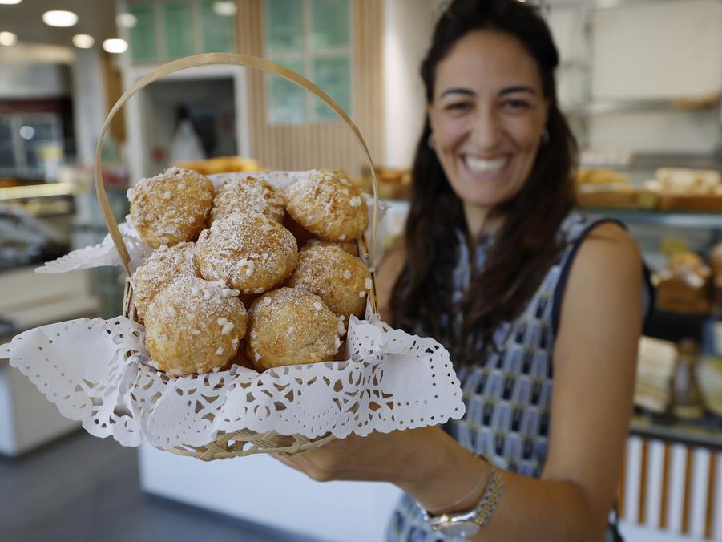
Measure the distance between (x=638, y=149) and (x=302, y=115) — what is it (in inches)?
117

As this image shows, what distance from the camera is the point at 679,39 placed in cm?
484

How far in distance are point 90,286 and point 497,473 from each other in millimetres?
4085

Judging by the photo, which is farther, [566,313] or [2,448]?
[2,448]

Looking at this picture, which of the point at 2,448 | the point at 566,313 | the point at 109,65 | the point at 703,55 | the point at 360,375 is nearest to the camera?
the point at 360,375

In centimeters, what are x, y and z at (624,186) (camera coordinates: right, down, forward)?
(98, -31, 229)

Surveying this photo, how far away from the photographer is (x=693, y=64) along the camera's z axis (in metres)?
4.84

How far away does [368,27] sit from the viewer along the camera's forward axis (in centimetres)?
534

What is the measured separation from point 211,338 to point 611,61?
5.25 m

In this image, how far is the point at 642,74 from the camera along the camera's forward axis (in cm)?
502

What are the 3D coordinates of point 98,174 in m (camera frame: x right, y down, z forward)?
(-0.34, -0.13, 0.81)

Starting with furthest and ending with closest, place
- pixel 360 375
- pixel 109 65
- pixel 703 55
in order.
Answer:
pixel 109 65
pixel 703 55
pixel 360 375

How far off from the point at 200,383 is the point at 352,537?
2.38 meters

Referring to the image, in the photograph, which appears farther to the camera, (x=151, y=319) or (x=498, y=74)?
(x=498, y=74)

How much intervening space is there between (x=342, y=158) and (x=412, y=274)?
14.3 feet

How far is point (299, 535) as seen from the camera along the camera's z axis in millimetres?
2917

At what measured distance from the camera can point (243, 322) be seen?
0.74 meters

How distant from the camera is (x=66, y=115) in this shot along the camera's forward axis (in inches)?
378

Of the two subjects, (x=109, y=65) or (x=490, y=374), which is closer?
(x=490, y=374)

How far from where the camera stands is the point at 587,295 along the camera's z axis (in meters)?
1.17

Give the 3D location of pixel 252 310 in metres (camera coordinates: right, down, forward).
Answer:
(-0.14, 0.05, 0.77)

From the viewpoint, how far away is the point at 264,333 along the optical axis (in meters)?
0.73

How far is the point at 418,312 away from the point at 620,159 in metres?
3.96
